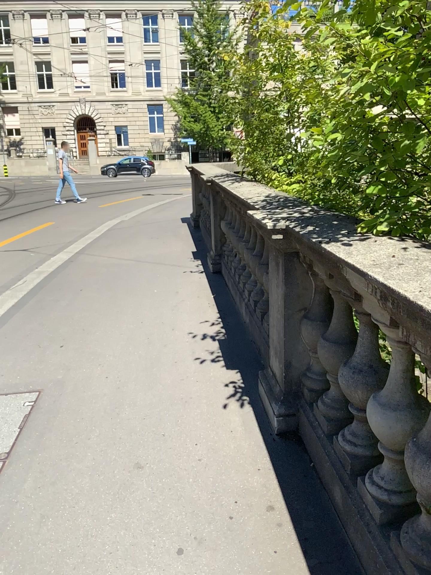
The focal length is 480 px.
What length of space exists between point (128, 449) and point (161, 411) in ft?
1.20

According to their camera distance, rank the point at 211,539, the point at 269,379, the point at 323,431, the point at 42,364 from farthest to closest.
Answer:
the point at 42,364 → the point at 269,379 → the point at 323,431 → the point at 211,539

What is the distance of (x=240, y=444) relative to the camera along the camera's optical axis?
231 centimetres

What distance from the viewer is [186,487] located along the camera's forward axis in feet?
6.68

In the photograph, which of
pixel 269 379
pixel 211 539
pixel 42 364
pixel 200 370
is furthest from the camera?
pixel 42 364

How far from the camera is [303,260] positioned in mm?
2225

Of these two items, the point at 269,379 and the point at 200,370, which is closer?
the point at 269,379

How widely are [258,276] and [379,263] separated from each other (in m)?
2.01

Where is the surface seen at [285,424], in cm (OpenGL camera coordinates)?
(33, -67, -233)

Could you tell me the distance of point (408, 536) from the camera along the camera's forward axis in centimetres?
139

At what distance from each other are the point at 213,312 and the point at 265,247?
1672 millimetres

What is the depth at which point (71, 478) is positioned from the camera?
2.13 metres

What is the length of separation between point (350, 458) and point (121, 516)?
3.01ft

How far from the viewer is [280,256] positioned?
7.62 ft

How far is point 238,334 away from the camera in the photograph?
3.71 metres

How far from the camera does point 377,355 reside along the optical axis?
1729 mm

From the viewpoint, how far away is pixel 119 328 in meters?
3.93

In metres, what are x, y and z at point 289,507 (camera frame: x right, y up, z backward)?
(0.29, -0.88, -1.90)

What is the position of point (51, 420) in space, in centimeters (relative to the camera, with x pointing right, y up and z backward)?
(-90, -73, -262)

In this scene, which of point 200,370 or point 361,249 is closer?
point 361,249

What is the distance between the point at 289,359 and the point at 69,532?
1.22 metres

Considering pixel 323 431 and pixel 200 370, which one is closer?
pixel 323 431

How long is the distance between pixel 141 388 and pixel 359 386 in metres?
1.56
